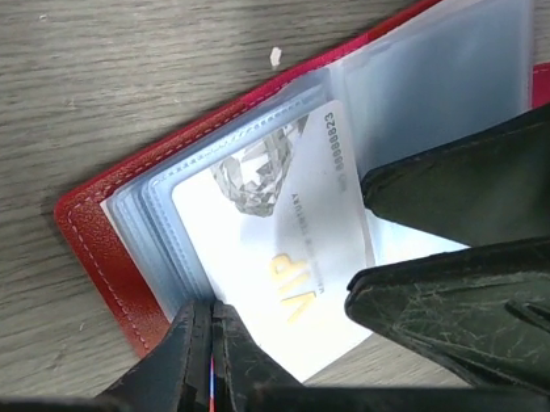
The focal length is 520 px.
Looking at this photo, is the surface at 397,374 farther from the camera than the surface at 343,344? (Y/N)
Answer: Y
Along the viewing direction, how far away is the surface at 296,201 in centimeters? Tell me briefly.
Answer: About 14.8 centimeters from the camera.
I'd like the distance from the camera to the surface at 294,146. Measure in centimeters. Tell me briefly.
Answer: It's roughly 14.3 centimeters from the lens.
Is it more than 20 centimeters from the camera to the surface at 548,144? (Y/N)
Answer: N
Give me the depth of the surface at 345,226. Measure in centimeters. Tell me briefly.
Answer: Its depth is about 16.2 centimeters.
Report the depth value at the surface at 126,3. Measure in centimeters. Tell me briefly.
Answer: Depth: 11.9 centimeters.
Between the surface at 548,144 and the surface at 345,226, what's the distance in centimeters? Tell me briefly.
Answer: About 5.7 centimeters, straight-line.
